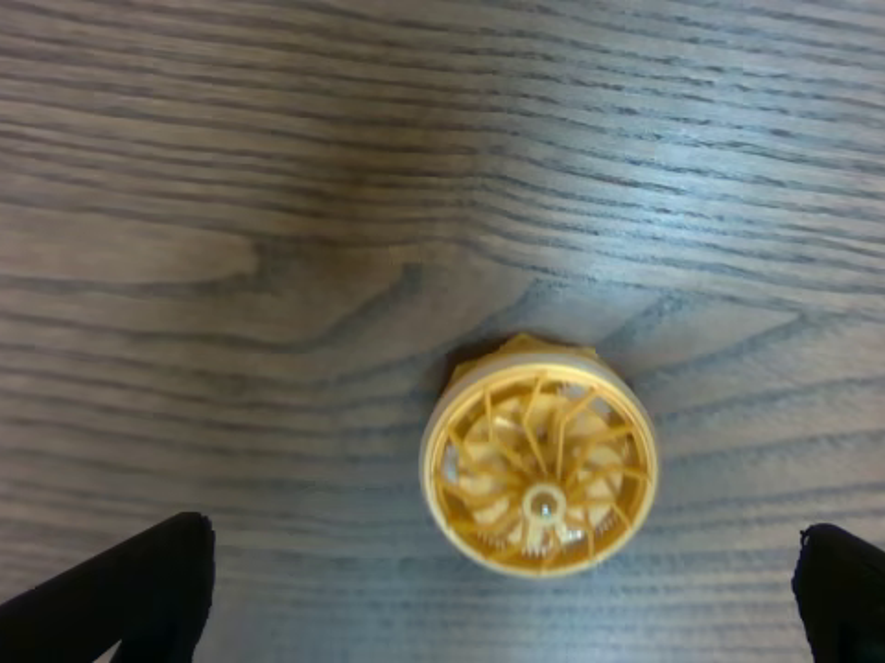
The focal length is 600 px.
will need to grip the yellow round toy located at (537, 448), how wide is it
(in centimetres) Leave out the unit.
5.0
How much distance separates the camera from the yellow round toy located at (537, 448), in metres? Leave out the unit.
0.125
